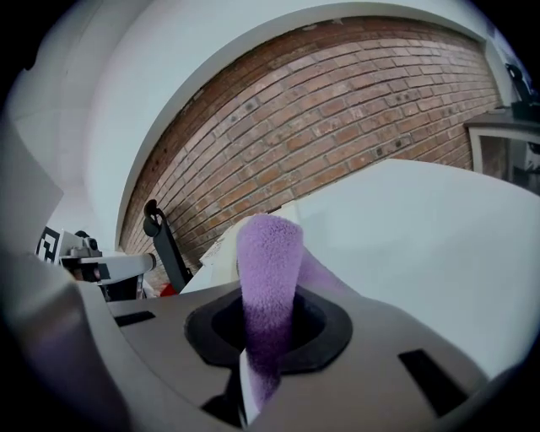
Can you see whether the spot at (245, 170) or the spot at (203, 286) is farther from the camera? Use a full sentence. -> Of the spot at (245, 170) and the spot at (203, 286), the one farther from the camera is the spot at (245, 170).
Please compute the straight-line distance between the spot at (186, 172) and the spot at (289, 234). Use a full sentence. -> The Euclidean distance from the spot at (186, 172) to the spot at (289, 234) measures 76.9 cm.
The spot at (298, 126) — depth? Use a full sentence. -> The spot at (298, 126) has a depth from the camera of 43.5 cm.
checking depth order, the spot at (186, 172) or the spot at (289, 234) nearer the camera? Use a full sentence. -> Between the spot at (186, 172) and the spot at (289, 234), the lens is nearest to the spot at (289, 234).
Could you check if the spot at (216, 172) is closer to the camera than 26 cm? -> No
